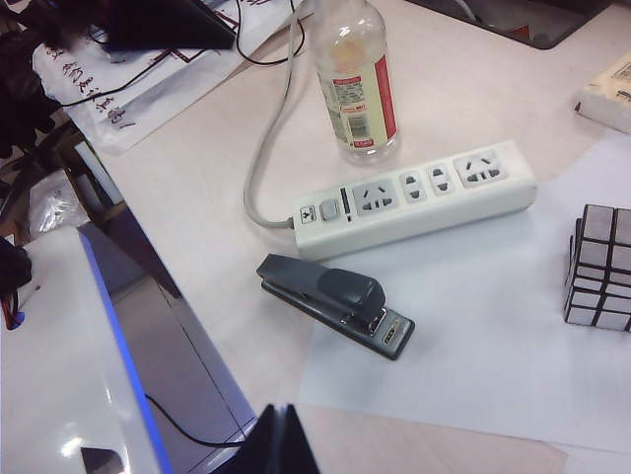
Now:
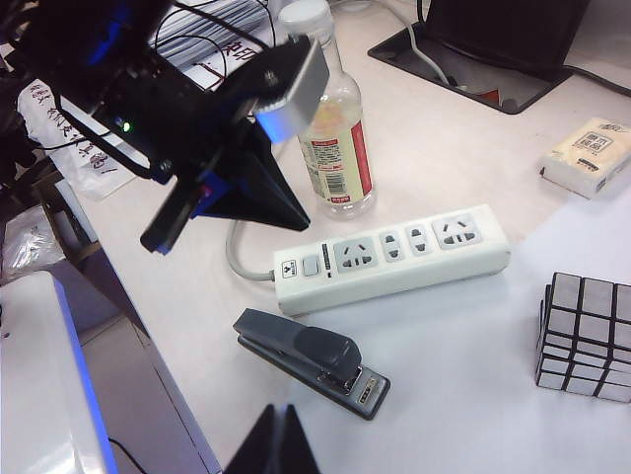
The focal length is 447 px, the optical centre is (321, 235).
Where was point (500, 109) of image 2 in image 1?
[531, 44]
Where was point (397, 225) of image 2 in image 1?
[419, 166]
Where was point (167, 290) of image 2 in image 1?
[189, 240]
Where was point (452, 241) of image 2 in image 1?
[475, 179]
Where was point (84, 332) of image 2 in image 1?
[112, 293]
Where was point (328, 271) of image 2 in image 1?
[348, 214]
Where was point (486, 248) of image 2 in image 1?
[511, 184]
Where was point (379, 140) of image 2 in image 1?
[400, 83]
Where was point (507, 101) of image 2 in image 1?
[538, 36]
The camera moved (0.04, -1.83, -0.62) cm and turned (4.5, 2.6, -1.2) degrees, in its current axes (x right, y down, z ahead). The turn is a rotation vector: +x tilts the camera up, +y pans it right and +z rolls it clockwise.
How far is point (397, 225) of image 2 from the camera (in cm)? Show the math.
In image 1: (419, 166)
Lens distortion: small
Without the rotation = (419, 166) rotated by (-4.5, -2.6, 1.2) degrees = (398, 204)
Shift in y = 204 - 225 = -21 px
Pixels from centre = 204 - 235 = -31 px
Depth = (focal length * move down - pixels from centre * move ahead) / shift = (447 * (-1.83) - (-31) * (-0.62)) / (-21) = (-818.01 - 19.22) / (-21) = -837.23 / (-21) = 39.9 cm
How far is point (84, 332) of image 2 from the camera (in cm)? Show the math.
In image 1: (112, 293)
Lens distortion: small
Without the rotation = (112, 293) rotated by (-4.5, -2.6, 1.2) degrees = (82, 326)
Shift in y = 326 - 332 = -6 px, too small to triangulate
Depth by eye ≈ 134.5 cm
